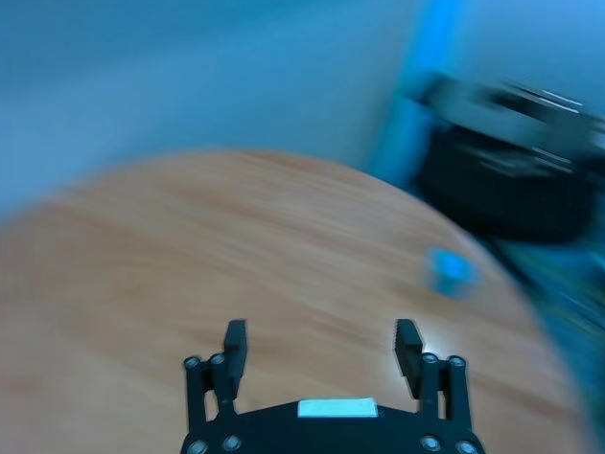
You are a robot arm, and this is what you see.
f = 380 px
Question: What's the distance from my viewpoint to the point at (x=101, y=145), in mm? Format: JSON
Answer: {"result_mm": 461}

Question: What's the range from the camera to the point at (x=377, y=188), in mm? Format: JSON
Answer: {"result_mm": 500}

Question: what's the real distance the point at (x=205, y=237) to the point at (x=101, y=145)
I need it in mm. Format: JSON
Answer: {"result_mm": 186}

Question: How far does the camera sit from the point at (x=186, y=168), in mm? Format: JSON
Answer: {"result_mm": 508}

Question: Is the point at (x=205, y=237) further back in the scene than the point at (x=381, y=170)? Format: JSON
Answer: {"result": false}

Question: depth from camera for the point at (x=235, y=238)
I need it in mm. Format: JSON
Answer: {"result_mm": 418}

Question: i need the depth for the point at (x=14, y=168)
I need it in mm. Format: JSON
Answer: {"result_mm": 395}

